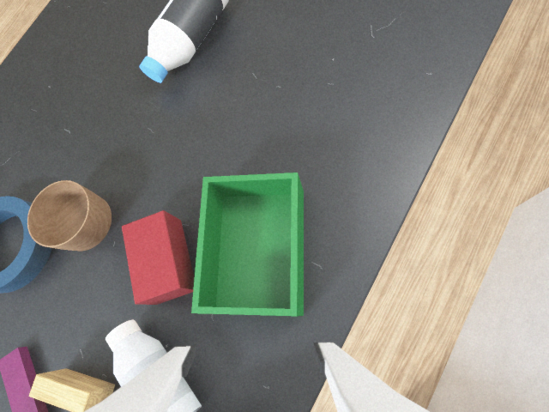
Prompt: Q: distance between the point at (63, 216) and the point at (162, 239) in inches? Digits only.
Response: 6.2

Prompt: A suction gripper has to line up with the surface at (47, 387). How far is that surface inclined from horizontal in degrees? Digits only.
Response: 0

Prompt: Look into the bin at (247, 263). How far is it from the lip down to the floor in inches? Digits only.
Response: 1.8

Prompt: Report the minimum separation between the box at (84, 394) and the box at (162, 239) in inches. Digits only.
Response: 3.3

